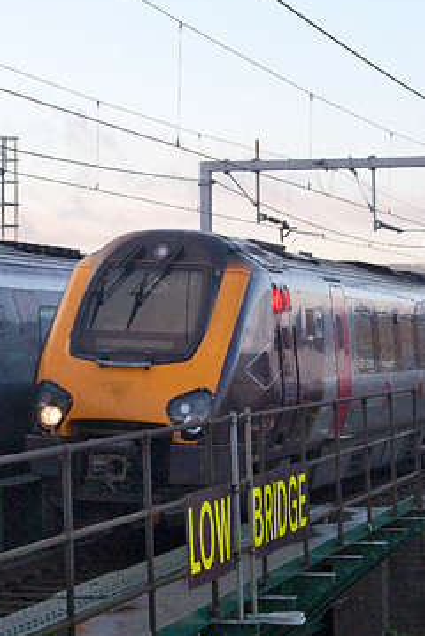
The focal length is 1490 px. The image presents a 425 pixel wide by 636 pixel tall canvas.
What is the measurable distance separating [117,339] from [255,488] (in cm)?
425

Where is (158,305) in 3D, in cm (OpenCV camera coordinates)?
(-52, -12, 1441)

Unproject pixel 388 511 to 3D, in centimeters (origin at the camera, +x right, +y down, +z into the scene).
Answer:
(172, 189, 1458)

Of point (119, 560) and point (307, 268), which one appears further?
point (307, 268)

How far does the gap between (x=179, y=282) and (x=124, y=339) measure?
782 millimetres

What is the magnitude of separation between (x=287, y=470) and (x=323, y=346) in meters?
5.86

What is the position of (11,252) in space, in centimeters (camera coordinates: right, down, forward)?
(-243, -79, 1803)

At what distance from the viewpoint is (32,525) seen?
14.2 m

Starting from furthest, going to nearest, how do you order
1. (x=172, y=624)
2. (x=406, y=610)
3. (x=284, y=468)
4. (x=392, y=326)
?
(x=392, y=326), (x=406, y=610), (x=284, y=468), (x=172, y=624)

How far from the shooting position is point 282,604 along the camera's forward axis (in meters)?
11.1

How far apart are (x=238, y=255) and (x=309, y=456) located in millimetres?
2689

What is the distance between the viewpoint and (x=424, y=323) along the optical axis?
22.1 metres

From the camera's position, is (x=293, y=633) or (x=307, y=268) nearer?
(x=293, y=633)

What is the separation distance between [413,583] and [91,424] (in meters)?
4.49

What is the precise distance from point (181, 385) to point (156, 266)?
1.40 m

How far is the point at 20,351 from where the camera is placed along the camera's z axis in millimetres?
17062

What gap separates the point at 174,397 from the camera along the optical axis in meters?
13.8

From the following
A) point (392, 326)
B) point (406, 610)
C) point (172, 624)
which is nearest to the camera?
point (172, 624)

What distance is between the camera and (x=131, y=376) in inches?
551

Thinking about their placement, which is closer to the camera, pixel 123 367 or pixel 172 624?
pixel 172 624

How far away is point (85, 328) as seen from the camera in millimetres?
14453

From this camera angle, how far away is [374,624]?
644 inches

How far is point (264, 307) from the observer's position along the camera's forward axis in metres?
14.6
